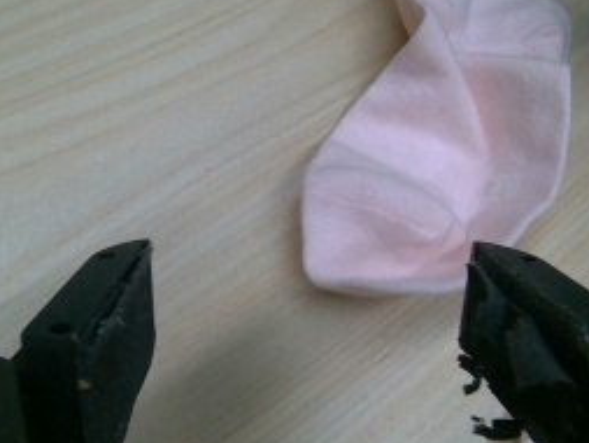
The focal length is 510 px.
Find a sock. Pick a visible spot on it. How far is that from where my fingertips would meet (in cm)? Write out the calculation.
Where the fingertips would meet: pixel (308, 283), depth ≈ 11.4 cm
Sock: pixel (434, 171), depth ≈ 17.3 cm
Forward = object depth - fingertip depth = 17.3 - 11.4 = 5.9 cm
Right of the fingertips ≈ 4.8 cm
Down from the fingertips ≈ -3.4 cm
Straight-line distance = √(forward² + right² + down²) = √(5.9² + 4.8² + (-3.4)²) = 8.3 cm
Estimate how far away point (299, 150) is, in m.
0.168
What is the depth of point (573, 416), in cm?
6.9
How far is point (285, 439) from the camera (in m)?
0.137
